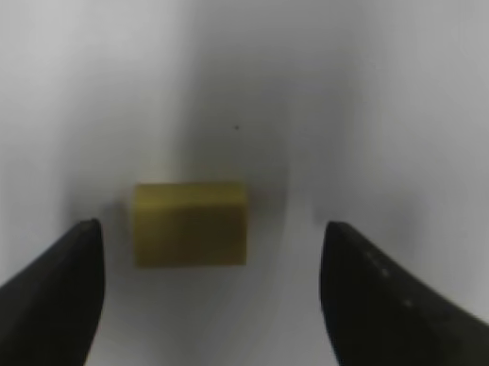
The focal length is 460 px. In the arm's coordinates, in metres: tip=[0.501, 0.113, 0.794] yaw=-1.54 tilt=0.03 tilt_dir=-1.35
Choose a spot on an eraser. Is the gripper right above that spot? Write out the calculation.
Eraser: at (189, 224)
Going straight down, the gripper lands at: (210, 250)
Offset right in the picture ≈ -0.006 m
Offset up in the picture ≈ 0.008 m
Picture right, in the arm's axes = (cos(yaw), sin(yaw)) = (cos(-1.54), sin(-1.54)) = (0.031, -1.000)
Picture up, in the arm's axes = (-sin(yaw), cos(yaw)) = (1.000, 0.031)
Move = offset right × picture right + offset up × picture up = -0.006 × (0.031, -1.000) + 0.008 × (1.000, 0.031) = (0.008, 0.006) m
Goal = tip + move = (0.501, 0.113) + (0.008, 0.006) = (0.509, 0.119) m
Distance to move = √(0.008² + 0.006²) = 0.010 m
Lined up (within 0.02 m)? 0.010 < 0.02, so yes
